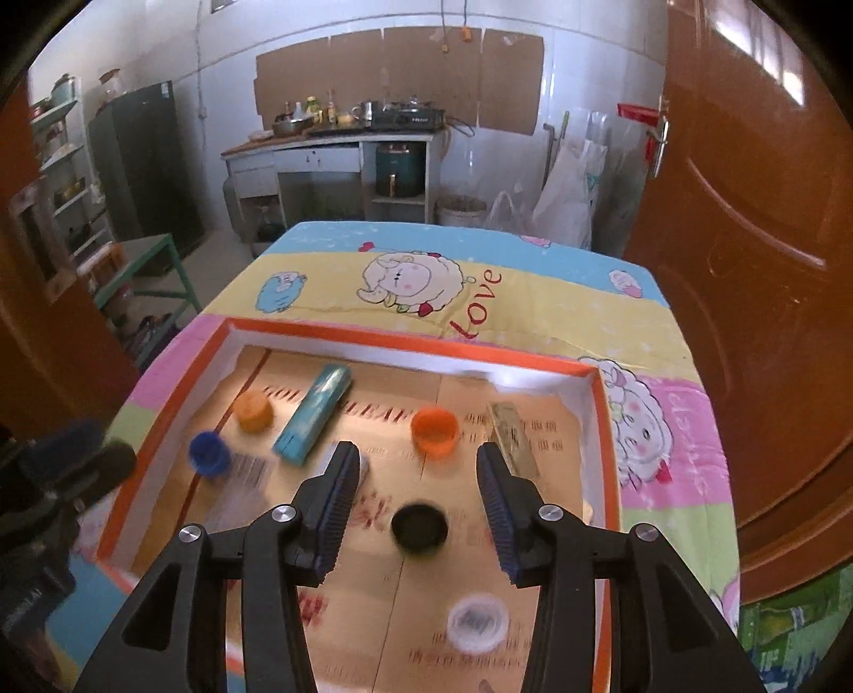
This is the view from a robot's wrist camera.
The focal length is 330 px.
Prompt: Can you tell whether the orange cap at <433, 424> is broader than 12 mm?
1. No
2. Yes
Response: 2.

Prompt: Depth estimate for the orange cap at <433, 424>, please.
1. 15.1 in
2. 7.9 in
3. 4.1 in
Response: 2.

